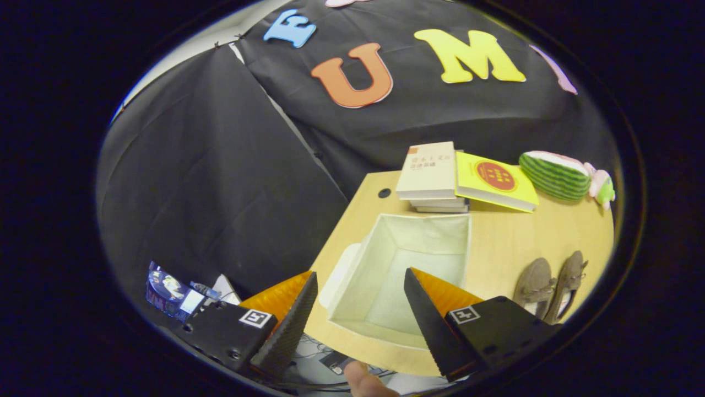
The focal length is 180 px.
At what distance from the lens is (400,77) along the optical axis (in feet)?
1.675

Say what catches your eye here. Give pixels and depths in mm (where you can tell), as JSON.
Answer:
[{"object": "watermelon plush", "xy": [556, 175]}, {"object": "wooden table", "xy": [506, 242], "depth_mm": 340}, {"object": "open cream fabric storage box", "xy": [352, 259]}, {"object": "yellow book", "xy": [495, 181], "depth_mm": 401}]

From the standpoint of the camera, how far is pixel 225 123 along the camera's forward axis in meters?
0.624

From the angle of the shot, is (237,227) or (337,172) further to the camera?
(337,172)

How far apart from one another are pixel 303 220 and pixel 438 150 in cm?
75.1

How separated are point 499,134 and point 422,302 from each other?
75.9 centimetres

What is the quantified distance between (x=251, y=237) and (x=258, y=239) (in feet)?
0.126

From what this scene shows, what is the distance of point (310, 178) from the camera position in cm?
91.6

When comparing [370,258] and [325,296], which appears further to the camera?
[325,296]

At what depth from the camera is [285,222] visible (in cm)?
89.2

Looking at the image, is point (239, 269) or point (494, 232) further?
point (239, 269)

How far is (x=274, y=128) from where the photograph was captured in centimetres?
77.3

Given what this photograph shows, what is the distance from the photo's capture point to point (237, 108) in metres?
0.636

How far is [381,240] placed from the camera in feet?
1.299

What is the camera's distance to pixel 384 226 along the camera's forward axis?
39.9cm

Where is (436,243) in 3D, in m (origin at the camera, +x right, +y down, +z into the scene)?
(0.186, 0.104, 0.395)

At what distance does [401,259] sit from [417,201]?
20.1cm

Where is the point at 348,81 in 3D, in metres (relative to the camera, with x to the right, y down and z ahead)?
(-0.042, -0.610, 0.596)
